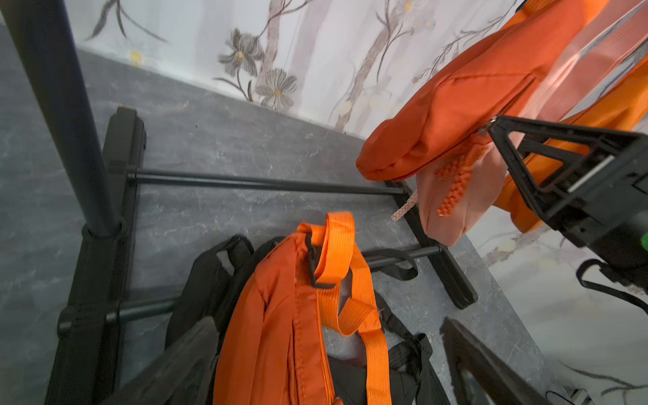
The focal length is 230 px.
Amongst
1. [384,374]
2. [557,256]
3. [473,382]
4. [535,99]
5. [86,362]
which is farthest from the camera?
[557,256]

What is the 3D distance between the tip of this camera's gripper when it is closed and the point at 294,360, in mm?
163

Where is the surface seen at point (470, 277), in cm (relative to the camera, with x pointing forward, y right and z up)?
(54.9, 34.3, -17.6)

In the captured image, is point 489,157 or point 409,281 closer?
point 489,157

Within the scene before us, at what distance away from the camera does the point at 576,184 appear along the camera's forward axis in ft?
0.464

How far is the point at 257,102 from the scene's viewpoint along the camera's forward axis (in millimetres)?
561

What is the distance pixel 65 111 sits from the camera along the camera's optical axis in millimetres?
131

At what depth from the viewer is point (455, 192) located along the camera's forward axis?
0.795 feet

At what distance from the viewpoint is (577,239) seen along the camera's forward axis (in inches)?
6.33

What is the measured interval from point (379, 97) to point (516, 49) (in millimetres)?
498

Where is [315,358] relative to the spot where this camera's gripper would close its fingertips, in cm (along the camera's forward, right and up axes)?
(14.0, -1.5, -10.3)

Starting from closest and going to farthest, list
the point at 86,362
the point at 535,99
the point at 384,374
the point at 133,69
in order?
the point at 86,362
the point at 535,99
the point at 384,374
the point at 133,69

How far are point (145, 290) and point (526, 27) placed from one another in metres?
0.417

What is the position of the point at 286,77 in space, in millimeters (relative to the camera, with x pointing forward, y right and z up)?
(543, -104, 277)

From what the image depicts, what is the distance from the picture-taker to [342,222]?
30.1 centimetres

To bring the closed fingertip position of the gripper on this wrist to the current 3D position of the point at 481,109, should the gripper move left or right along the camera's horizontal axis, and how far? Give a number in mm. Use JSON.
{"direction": "right", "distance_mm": 131}

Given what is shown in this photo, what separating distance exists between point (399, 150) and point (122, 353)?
1.038ft

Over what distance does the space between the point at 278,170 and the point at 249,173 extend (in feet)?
0.185

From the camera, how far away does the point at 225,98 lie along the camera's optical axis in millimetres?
483

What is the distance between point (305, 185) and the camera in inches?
16.32

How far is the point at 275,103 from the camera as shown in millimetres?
576

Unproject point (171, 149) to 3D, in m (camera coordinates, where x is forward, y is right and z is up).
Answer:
(0.347, -0.242, 0.073)

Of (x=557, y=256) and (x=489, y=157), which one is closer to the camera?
(x=489, y=157)

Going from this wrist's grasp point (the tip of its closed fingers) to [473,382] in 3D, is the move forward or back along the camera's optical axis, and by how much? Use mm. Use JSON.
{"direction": "back", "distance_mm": 20}

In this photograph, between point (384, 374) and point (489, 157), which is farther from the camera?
point (384, 374)

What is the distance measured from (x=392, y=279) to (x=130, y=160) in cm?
42.7

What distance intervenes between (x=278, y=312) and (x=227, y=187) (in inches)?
8.42
